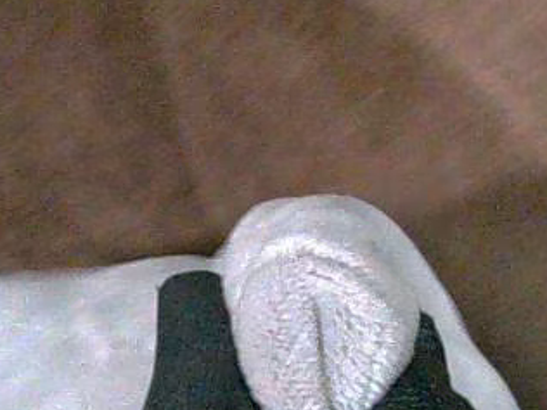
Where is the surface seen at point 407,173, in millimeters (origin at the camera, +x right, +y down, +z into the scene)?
(46, -11, 246)

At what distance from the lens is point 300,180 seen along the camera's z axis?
27.4cm

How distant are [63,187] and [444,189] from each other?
0.185m

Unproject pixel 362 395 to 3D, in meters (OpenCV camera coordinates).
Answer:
(0.008, 0.018, 0.064)

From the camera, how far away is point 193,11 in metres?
0.274

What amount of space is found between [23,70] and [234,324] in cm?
27.0

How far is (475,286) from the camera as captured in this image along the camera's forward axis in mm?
244

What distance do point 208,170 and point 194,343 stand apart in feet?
0.775

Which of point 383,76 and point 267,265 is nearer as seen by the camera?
point 267,265

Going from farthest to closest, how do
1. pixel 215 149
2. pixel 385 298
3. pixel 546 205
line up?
pixel 215 149 > pixel 546 205 > pixel 385 298

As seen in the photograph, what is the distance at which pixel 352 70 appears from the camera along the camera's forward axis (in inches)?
9.86

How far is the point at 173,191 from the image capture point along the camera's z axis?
0.322 meters

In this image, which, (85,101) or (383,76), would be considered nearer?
(383,76)

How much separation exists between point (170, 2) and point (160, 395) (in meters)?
0.233

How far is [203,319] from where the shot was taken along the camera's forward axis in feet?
0.240

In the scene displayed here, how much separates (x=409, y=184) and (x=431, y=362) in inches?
7.17

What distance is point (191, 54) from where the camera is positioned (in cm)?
28.0

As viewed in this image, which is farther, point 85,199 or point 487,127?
point 85,199

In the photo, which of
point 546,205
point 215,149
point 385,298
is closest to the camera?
point 385,298

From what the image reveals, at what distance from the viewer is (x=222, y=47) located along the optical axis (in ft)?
0.895

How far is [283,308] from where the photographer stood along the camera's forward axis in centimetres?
6.7

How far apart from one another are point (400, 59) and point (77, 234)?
0.619ft

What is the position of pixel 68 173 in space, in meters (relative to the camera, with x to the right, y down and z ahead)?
(-0.098, -0.015, 0.330)
